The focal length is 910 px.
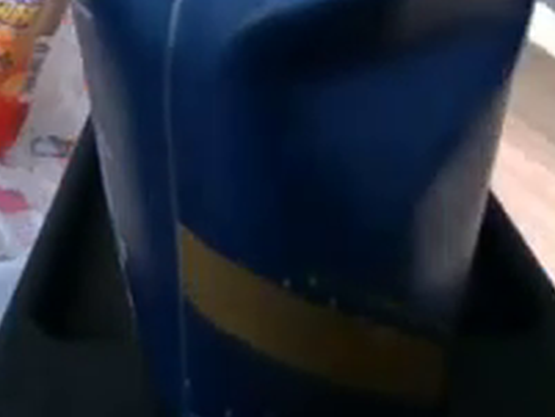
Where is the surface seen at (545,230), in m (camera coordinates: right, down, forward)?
(0.160, 0.012, 0.571)

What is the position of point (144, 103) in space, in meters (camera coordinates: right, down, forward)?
(-0.008, -0.007, 0.056)

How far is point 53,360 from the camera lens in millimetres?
76

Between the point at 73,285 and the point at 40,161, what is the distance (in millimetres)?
371

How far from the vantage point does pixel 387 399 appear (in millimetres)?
70

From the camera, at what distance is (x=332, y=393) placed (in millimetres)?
67

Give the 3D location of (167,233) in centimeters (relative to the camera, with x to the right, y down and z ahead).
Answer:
(-0.8, 0.2, 6.1)

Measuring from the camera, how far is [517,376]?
7.9 cm

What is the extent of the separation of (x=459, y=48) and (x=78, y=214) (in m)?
0.048

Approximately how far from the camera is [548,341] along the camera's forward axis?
83 mm

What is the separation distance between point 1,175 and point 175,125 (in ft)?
1.242

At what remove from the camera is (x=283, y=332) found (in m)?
0.064

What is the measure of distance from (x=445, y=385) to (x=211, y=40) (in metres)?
0.038

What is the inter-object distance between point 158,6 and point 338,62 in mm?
11

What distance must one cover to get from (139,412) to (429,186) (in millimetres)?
30

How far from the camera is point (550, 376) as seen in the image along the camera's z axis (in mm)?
80

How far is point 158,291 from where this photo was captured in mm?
65

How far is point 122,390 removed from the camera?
0.075m
